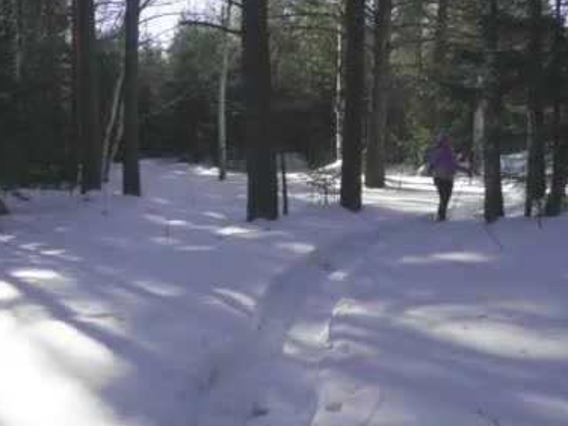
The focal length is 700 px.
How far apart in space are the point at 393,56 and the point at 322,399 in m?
29.0

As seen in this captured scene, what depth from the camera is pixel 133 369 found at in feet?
17.0

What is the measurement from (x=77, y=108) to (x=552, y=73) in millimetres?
16399

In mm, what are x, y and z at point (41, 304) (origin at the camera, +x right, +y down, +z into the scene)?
(-2369, 893, 6801)

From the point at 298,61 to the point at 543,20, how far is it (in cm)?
2080

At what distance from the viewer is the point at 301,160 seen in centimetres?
3847

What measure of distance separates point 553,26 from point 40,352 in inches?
404

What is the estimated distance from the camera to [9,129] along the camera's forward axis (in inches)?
755

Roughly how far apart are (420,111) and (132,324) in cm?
2537

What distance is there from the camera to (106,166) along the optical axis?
2568cm

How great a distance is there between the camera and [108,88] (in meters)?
32.1

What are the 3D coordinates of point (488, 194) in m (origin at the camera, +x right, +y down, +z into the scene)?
(3.74, -0.34, 13.05)

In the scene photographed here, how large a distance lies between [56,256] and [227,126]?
104 feet

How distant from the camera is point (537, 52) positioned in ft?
40.1

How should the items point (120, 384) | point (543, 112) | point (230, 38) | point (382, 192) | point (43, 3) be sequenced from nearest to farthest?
point (120, 384), point (543, 112), point (382, 192), point (43, 3), point (230, 38)

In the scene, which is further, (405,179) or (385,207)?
(405,179)

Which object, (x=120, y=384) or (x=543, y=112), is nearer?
(x=120, y=384)

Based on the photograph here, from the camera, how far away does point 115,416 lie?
4.37 meters

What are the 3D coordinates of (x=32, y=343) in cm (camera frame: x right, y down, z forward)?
(-202, 105, 558)

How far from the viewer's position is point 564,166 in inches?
504

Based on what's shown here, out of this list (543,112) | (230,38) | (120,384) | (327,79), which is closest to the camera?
(120,384)

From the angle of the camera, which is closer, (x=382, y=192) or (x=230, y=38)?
(x=382, y=192)

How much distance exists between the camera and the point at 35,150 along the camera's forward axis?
67.6ft
